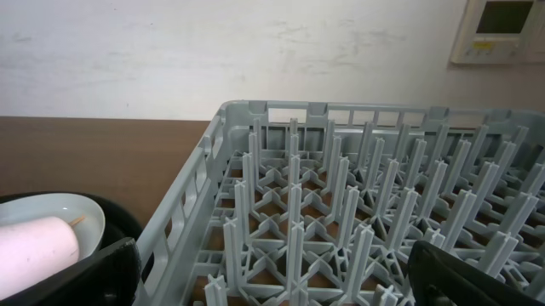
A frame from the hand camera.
[request] is the camera less than 30 centimetres away from point column 255, row 127
[reply] No
[request] Does point column 100, row 178 lie farther from the camera than point column 176, row 242?
[reply] Yes
[request] please estimate depth for point column 193, row 283
(Unit: cm)
[reply] 26.3
[request] Please tell me the depth of point column 29, row 238 as seen from the camera. (Unit: cm)
[reply] 24.4
